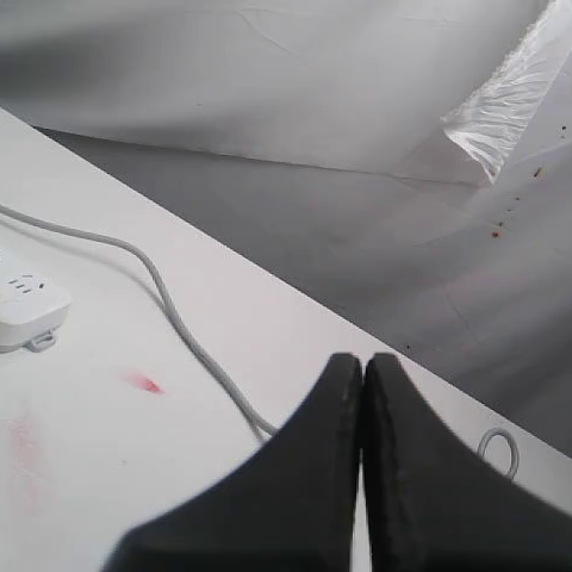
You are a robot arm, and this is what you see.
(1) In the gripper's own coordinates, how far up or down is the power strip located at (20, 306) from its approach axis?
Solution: 10.3 cm down.
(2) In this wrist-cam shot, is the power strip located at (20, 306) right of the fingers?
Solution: Nope.
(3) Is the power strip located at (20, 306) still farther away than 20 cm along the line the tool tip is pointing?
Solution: Yep.
